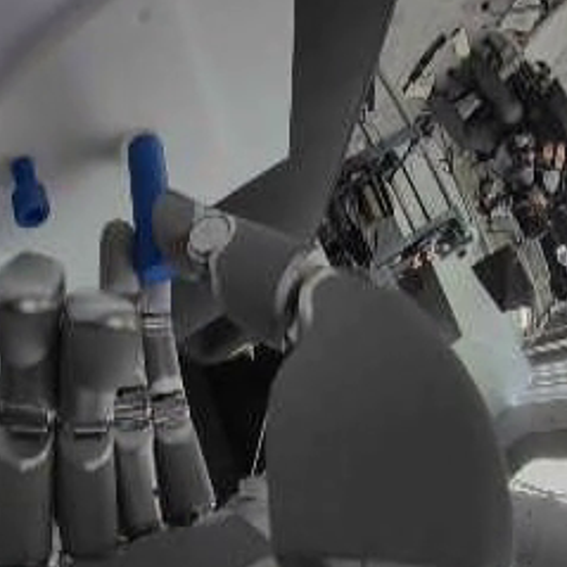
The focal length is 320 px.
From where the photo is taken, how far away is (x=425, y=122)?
8.744 ft

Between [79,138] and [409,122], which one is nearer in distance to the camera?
[79,138]

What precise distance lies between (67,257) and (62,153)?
0.077 m

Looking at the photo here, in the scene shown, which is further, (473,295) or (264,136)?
(473,295)

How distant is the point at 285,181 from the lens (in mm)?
278

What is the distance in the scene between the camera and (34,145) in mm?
88

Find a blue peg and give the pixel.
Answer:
(150, 200)

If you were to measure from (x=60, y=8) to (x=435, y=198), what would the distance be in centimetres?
338.2

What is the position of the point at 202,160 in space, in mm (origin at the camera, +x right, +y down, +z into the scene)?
(-44, -57, 174)

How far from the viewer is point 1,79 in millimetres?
64

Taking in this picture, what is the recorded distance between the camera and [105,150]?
11.6 cm

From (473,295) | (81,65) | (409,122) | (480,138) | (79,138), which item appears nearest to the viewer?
(81,65)

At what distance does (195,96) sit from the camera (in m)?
0.130

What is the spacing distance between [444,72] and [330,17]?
2498mm

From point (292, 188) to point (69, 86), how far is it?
229mm

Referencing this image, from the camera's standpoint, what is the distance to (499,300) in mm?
2608

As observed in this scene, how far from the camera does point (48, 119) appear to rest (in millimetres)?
85

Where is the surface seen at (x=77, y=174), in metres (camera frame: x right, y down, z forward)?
(-0.085, -0.040, 0.114)
